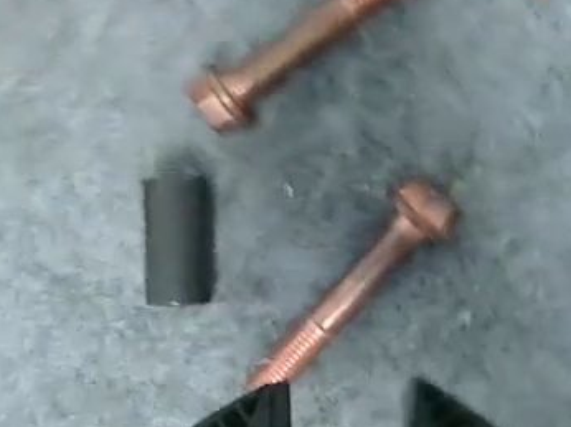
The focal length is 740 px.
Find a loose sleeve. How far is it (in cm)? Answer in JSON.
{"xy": [179, 238], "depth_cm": 19.3}
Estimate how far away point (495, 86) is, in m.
0.190
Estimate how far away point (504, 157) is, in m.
0.190
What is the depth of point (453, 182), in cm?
19.3
